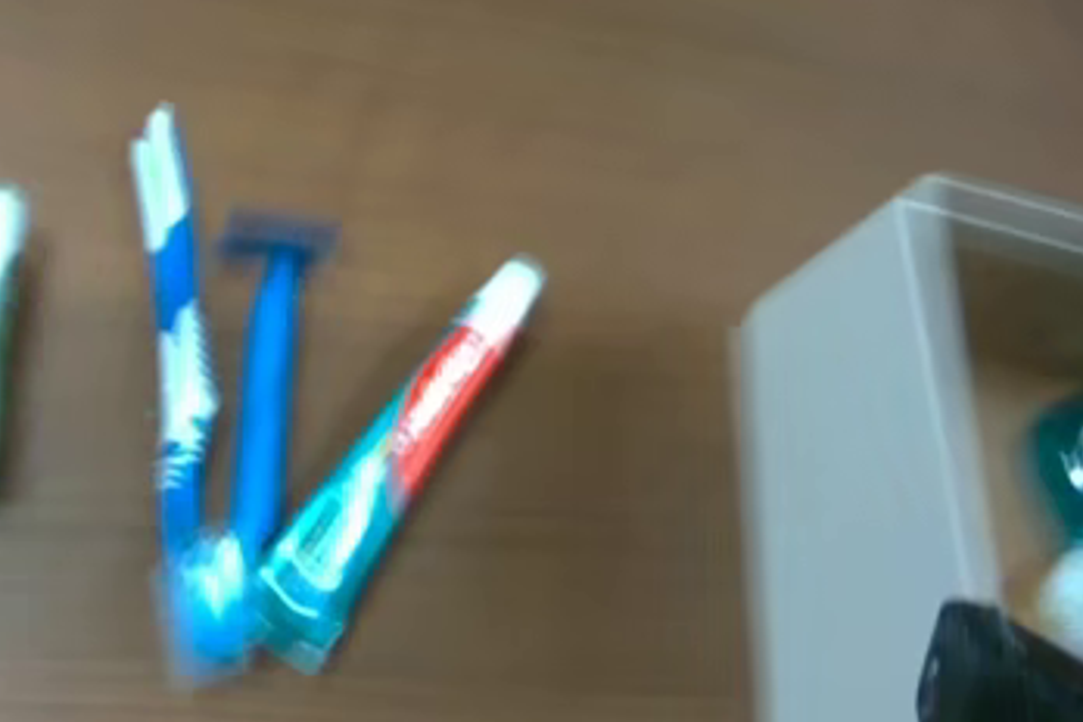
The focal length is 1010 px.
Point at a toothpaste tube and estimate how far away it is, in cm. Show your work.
Position in the image: (312, 574)
Opposite edges: (272, 650), (486, 284)
Size in pixels = √((486 - 272)² + (650 - 284)²) = 424 px
Physical size ≈ 13.7 cm
Distance from the camera = focal length · physical size / size in pixels = 1010 · 13.7 / 424 = 32.6 cm
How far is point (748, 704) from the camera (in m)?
0.33
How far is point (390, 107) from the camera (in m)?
0.40
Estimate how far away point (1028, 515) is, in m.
0.40
